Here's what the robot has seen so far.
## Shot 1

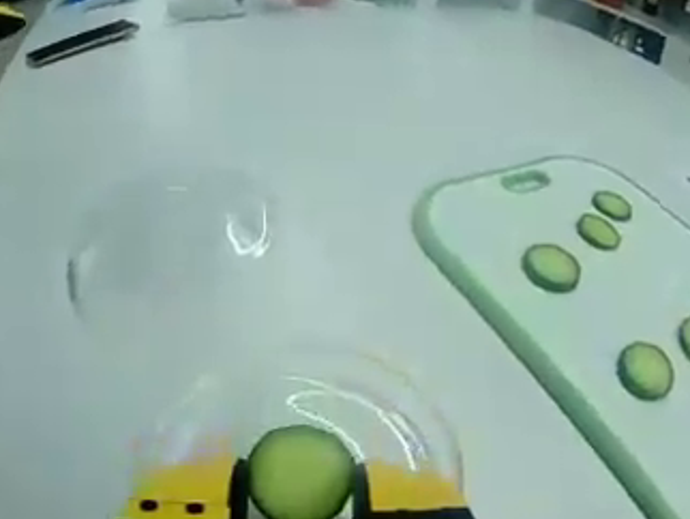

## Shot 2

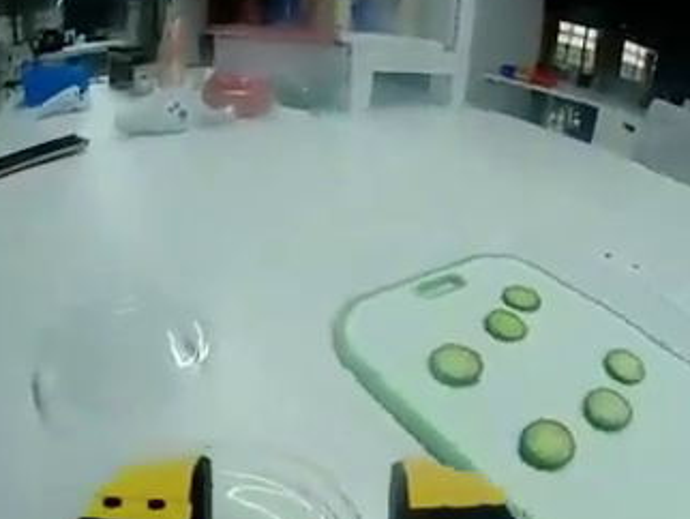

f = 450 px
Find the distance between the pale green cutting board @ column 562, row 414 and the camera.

about 22.0 cm

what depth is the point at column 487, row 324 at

about 28.9 cm

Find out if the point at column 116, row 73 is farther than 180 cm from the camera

nope

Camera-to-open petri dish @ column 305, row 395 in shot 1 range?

about 16.1 cm

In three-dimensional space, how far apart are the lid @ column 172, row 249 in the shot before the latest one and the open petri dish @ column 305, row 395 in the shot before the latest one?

about 10.4 cm

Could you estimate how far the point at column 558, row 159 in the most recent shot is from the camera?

about 75.0 cm

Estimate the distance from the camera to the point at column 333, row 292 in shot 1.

about 20.2 cm

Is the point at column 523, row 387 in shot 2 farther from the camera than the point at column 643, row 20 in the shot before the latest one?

nope

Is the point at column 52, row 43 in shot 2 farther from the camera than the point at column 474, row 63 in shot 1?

yep

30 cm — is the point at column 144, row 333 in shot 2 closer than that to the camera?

yep

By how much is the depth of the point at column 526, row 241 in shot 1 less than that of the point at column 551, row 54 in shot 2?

318.9 cm

